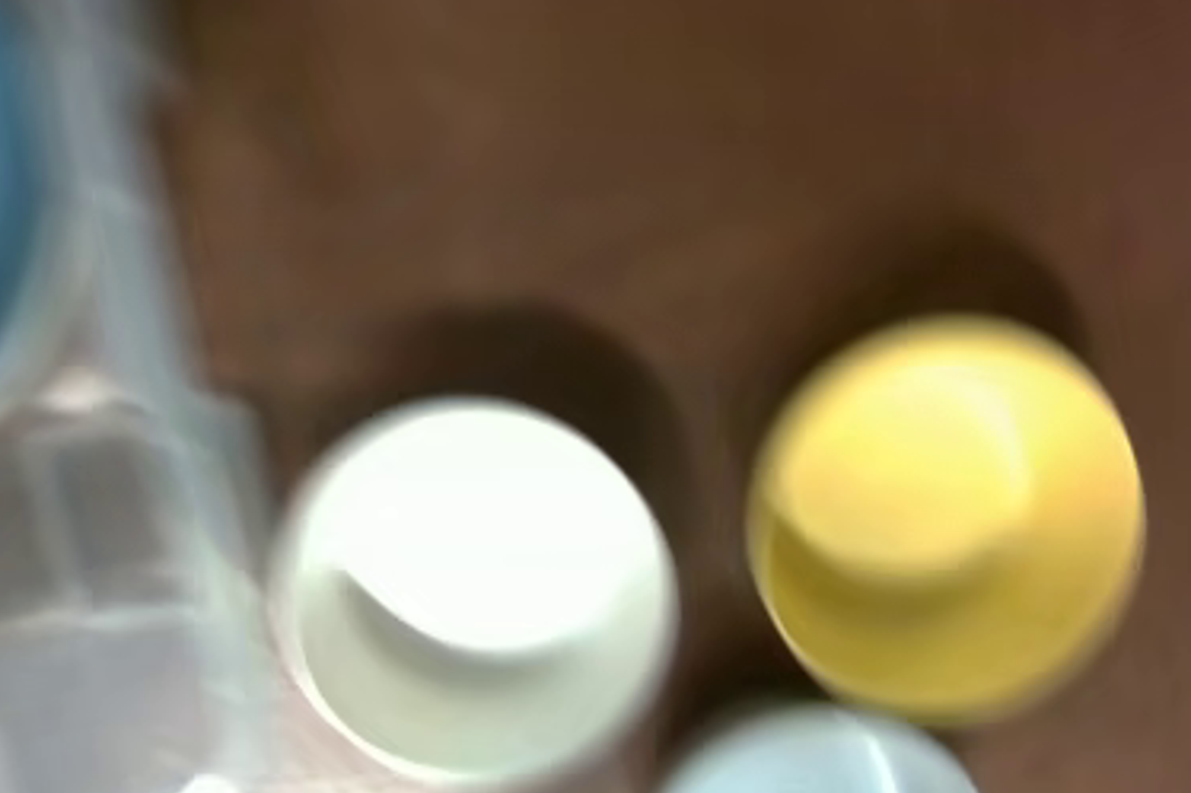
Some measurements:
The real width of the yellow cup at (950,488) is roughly 13 cm.
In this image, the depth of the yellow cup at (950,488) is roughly 35 cm.
